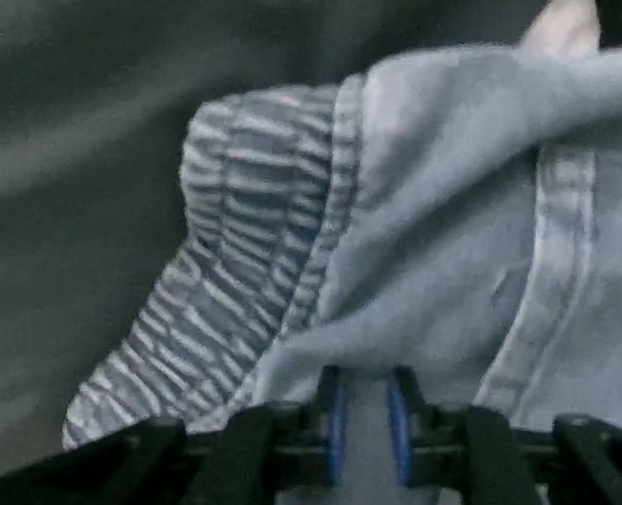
<question>How far is it from the point at 355,112 over to the point at 243,469? [m] Tell me briefly.</question>
<answer>Approximately 0.087 m.</answer>
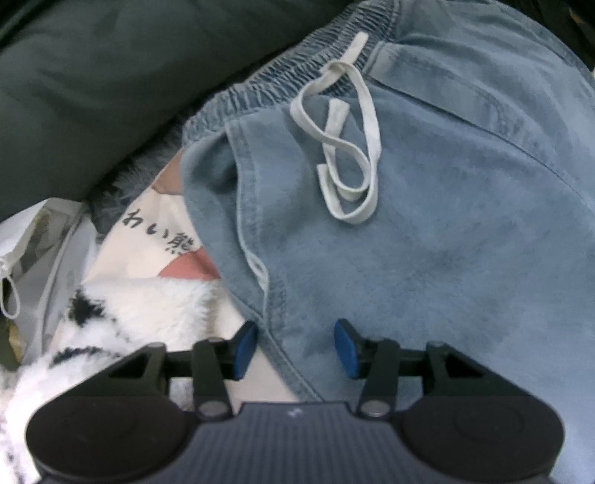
<question>How far is it from the point at 293,80 over to the point at 429,216? [m] Tell me briefly.</question>
<answer>Approximately 0.139 m.</answer>
